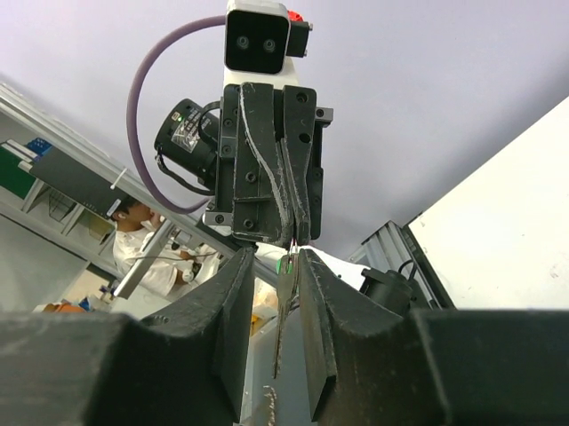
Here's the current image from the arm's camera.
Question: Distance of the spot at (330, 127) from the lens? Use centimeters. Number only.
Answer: 70.6

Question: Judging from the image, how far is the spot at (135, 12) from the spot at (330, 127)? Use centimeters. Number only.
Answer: 40.3

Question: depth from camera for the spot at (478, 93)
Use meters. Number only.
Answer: 0.677

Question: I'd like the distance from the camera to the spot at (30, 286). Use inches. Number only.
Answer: 97.3

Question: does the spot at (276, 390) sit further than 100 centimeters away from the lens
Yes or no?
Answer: No

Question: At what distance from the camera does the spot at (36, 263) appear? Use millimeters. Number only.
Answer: 2597

